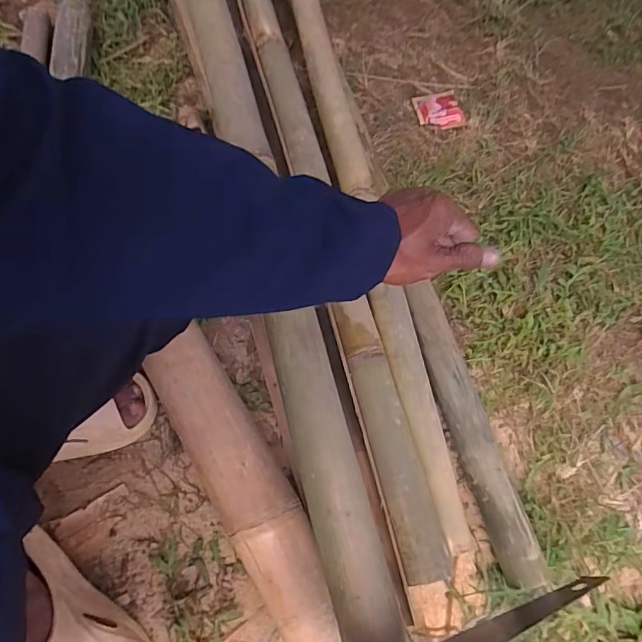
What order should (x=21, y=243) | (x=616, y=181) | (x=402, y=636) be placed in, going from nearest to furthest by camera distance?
(x=21, y=243) → (x=402, y=636) → (x=616, y=181)

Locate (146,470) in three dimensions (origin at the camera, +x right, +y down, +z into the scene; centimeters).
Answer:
(-22.4, 19.2, 61.4)

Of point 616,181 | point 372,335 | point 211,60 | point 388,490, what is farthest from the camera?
point 616,181

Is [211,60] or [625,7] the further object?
[625,7]

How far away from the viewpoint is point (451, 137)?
846 mm

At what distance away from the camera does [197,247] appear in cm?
33.7

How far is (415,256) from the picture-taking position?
1.260 ft

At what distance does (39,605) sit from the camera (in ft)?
1.542

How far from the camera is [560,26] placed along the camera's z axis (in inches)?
38.11

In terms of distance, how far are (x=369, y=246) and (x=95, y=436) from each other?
1.392 feet

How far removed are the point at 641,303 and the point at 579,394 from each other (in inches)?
7.81

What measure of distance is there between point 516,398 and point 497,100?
550 millimetres

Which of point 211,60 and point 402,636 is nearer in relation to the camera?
point 402,636

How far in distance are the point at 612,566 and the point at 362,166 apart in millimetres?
661

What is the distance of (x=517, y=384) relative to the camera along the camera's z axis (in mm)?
684

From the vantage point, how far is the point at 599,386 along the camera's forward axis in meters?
0.701

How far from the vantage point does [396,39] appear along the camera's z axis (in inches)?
36.63

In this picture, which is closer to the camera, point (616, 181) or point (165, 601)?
point (165, 601)

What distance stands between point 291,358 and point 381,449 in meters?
0.157

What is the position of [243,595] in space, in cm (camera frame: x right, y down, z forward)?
(-9.3, 32.7, 57.2)

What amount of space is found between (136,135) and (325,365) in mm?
319

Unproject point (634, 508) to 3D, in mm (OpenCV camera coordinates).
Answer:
(432, 259, 659)

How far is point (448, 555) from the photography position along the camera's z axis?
0.536m
